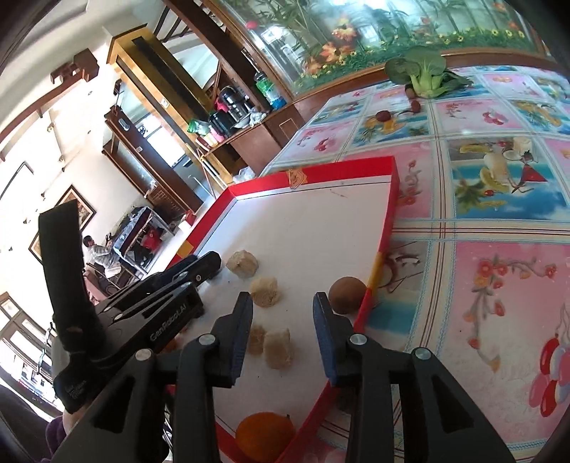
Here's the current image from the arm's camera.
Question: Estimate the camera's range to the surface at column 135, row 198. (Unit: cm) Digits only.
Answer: 407.1

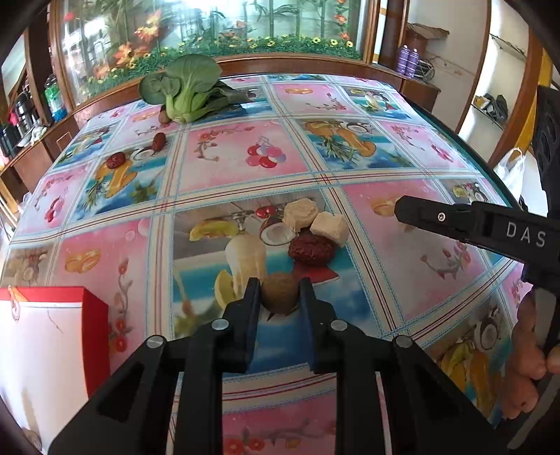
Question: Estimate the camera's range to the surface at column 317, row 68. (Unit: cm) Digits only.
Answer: 93.5

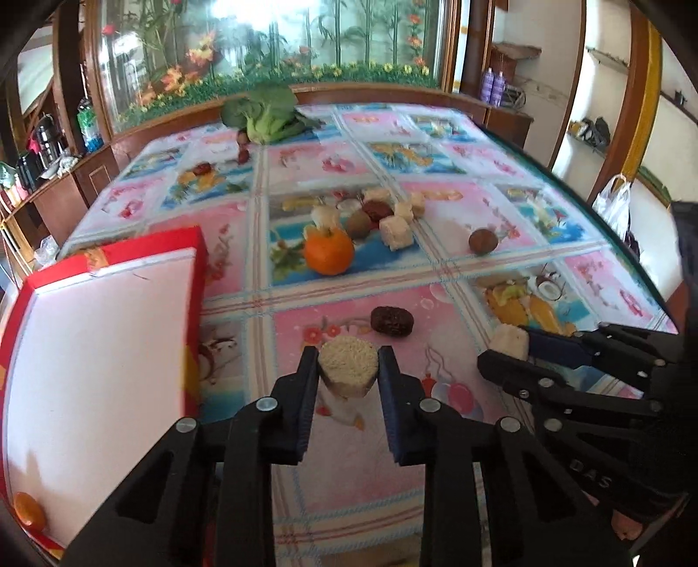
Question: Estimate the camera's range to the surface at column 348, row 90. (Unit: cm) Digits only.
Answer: 101.1

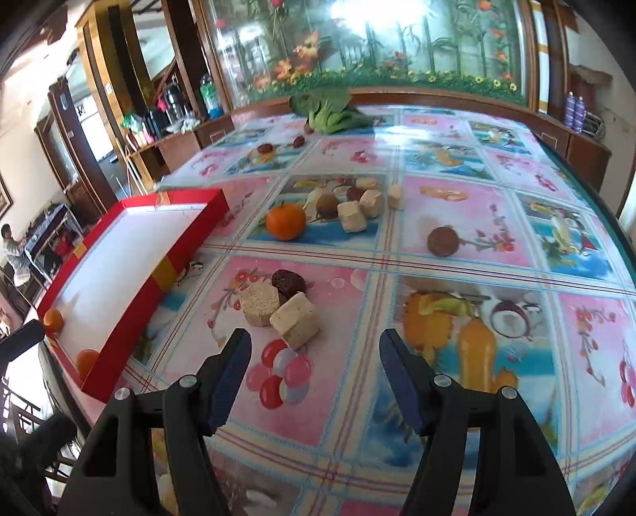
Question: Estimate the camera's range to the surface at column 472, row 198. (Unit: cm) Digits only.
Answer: 21.7

